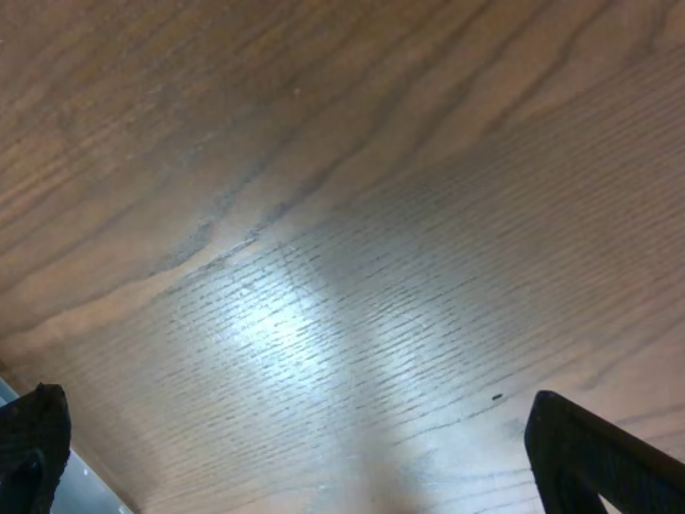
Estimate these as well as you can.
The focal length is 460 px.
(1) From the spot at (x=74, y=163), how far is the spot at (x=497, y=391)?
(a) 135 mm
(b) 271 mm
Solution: b
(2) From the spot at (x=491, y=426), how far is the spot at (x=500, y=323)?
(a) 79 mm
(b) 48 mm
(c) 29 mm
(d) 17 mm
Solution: a
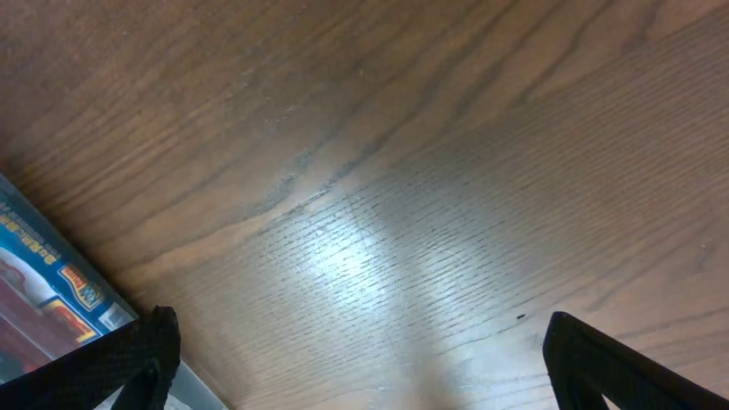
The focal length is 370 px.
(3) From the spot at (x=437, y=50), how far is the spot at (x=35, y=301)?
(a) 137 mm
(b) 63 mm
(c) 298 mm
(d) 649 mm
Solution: c
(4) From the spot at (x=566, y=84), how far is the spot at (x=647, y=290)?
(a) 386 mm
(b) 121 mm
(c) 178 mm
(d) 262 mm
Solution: c
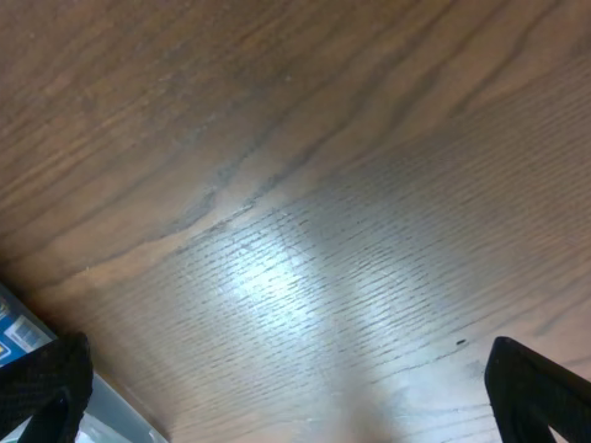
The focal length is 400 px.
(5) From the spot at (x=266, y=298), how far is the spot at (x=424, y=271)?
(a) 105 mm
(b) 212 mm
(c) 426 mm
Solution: a
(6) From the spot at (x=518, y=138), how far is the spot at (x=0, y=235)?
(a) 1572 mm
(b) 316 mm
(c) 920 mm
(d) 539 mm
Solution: b
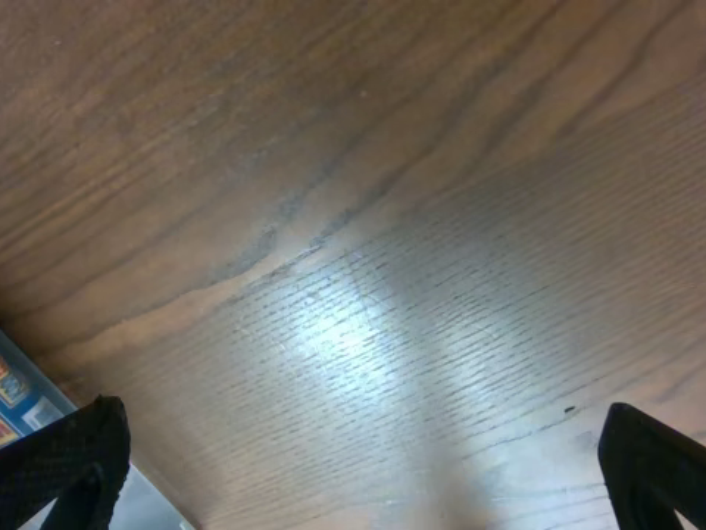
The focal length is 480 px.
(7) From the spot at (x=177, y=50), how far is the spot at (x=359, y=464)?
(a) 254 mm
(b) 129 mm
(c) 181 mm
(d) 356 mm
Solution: a
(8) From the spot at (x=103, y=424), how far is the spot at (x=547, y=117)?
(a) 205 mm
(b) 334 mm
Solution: a
